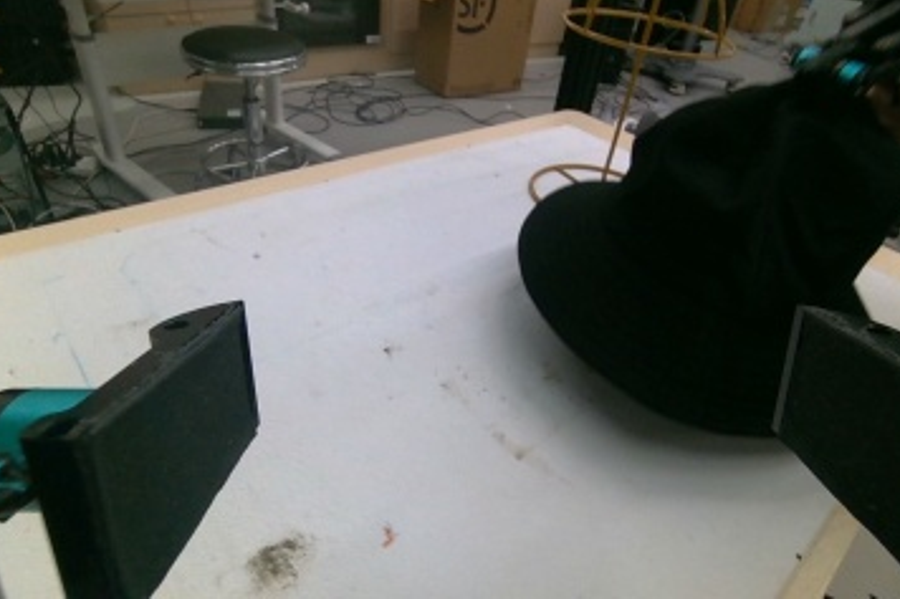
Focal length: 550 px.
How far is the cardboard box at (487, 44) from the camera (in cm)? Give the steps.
Physical size ≈ 58.1 cm
Edge pixels: (418, 44), (527, 44)
Apparent size = 527 - 418 = 109 px
Depth = focal length * physical size / apparent size = 550 * 58.1 / 109 = 293.2 cm
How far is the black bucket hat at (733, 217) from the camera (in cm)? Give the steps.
Physical size ≈ 22.0 cm
Edge pixels: (607, 378), (835, 88)
Apparent size = sqrt((835 - 607)^2 + (378 - 88)^2) = 369 px
Depth = focal length * physical size / apparent size = 550 * 22.0 / 369 = 32.8 cm
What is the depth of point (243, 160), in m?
1.809
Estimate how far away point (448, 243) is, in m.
0.513
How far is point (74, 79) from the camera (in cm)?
234.0
